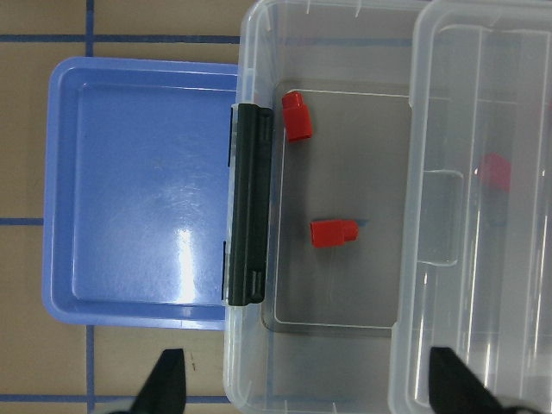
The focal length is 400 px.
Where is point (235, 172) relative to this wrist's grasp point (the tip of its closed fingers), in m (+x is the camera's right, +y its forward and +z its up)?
(-0.051, 0.193, 0.088)

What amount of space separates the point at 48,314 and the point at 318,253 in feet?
1.20

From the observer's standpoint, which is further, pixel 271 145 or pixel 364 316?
pixel 364 316

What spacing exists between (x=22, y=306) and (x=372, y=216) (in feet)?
1.56

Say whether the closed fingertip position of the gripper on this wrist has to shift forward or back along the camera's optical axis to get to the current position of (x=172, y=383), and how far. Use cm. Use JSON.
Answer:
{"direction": "back", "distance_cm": 3.4}

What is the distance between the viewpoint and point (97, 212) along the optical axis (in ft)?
1.71

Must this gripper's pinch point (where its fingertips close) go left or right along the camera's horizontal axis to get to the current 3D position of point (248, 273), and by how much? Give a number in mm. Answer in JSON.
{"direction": "left", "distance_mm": 39}

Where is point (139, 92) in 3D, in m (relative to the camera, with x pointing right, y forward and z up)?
(-0.183, 0.520, 0.149)

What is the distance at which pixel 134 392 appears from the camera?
0.53 meters

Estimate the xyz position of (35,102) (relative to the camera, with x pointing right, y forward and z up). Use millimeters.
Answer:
(-320, 522, 137)

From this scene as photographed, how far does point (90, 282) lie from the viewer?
0.52 meters

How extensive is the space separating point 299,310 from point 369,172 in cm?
20.3

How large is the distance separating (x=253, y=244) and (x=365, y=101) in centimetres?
27.4

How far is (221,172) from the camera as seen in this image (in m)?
0.52

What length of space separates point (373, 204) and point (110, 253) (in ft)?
1.15

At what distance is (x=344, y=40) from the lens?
0.48 metres

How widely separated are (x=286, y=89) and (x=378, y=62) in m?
0.12

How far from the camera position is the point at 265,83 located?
1.255 feet

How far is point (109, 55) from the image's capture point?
0.52 meters

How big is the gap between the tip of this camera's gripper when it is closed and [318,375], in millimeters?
405

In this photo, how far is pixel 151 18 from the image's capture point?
52.2cm

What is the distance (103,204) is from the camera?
0.52 meters

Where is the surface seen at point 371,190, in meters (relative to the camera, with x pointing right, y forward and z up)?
(0.120, 0.525, 0.022)

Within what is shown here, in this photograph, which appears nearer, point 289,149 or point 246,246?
point 246,246
